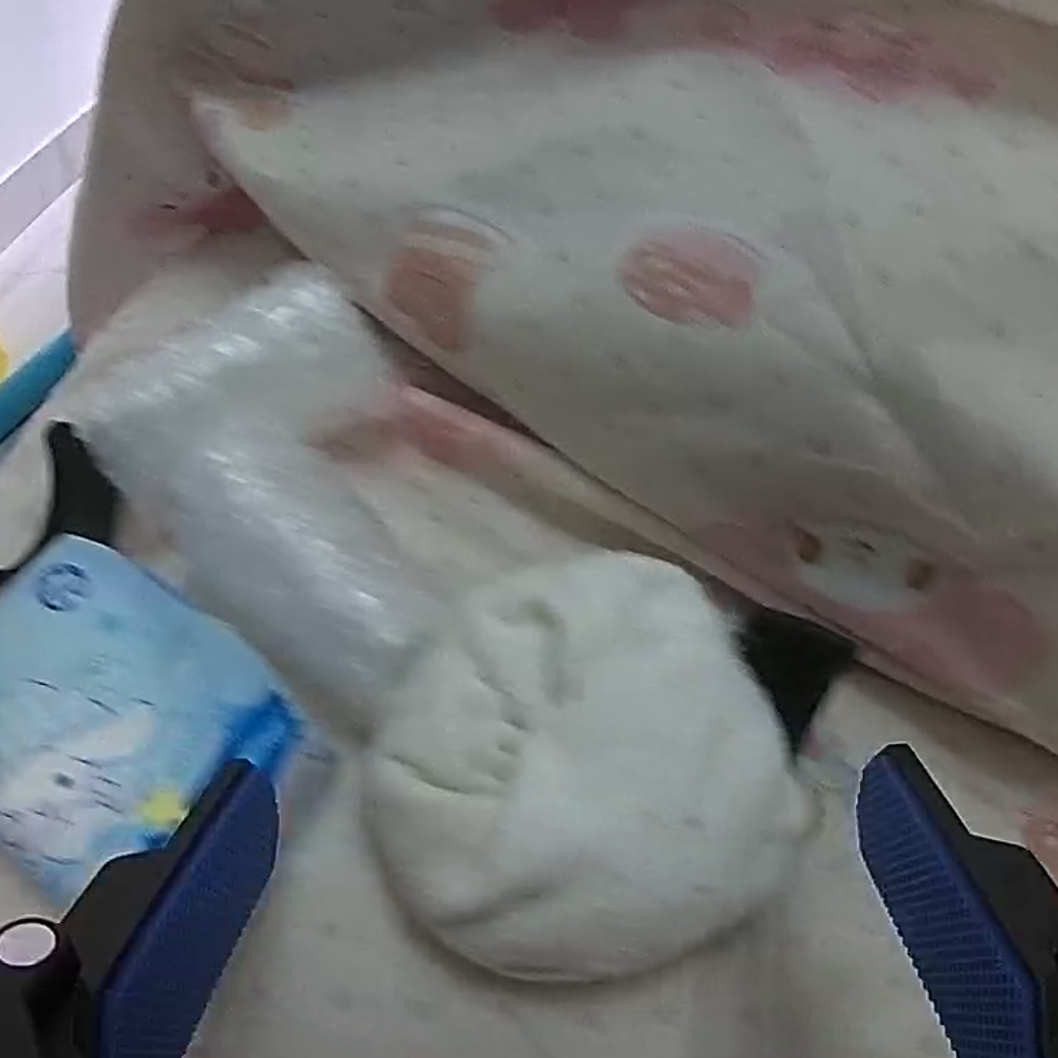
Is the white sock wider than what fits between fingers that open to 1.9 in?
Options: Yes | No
Yes
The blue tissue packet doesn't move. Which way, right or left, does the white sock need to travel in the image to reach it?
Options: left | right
left
